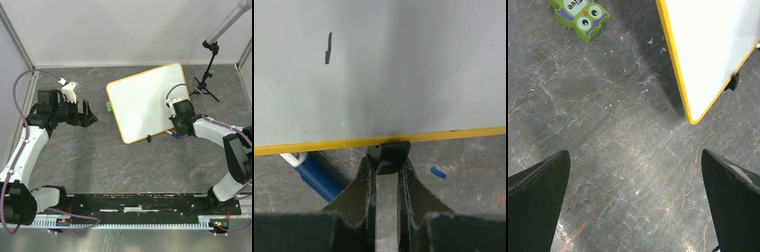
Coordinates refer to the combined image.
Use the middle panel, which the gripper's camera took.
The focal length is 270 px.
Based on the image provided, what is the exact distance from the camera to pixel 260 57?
0.123m

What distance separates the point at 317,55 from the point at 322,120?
0.035 metres

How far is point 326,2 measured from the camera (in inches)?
4.25

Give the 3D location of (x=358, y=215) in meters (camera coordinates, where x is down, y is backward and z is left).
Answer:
(0.024, -0.073, 0.006)

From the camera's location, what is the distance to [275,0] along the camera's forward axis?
4.20 inches

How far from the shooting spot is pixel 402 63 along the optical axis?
12.8 centimetres

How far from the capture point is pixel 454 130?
0.160m

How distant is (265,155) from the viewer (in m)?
0.145

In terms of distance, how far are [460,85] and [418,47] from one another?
33 millimetres

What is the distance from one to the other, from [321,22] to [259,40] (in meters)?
0.028

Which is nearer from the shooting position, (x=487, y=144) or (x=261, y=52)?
(x=261, y=52)

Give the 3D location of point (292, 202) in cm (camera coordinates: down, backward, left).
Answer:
(4.4, -15.6, 5.0)

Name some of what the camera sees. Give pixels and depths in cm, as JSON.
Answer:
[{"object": "black clip", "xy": [389, 152], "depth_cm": 13.7}]

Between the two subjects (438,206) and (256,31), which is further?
(256,31)

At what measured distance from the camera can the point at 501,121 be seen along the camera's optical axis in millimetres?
164

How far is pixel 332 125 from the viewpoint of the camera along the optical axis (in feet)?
0.475

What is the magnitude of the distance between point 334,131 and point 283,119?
0.086 ft

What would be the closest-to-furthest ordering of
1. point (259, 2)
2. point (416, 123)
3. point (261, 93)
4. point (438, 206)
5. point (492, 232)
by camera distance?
1. point (492, 232)
2. point (438, 206)
3. point (259, 2)
4. point (261, 93)
5. point (416, 123)
